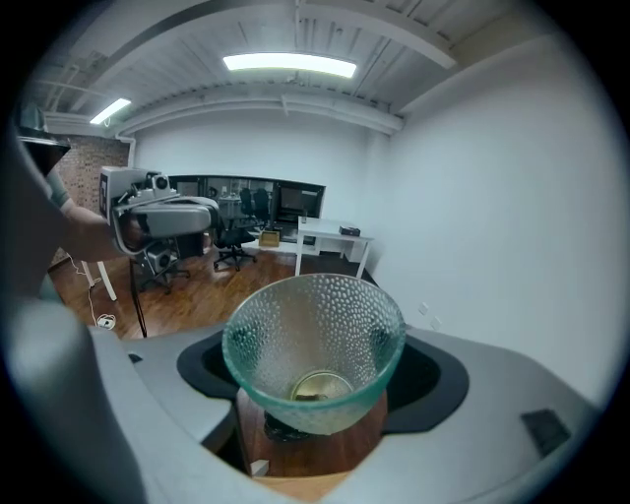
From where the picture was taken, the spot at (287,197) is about 285.1 cm away.
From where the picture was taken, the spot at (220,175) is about 230.8 cm away.
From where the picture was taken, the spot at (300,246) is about 181.8 cm away.
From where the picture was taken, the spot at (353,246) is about 249.4 cm away.
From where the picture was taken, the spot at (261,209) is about 283.9 cm away.
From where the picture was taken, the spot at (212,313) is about 124.1 cm away.
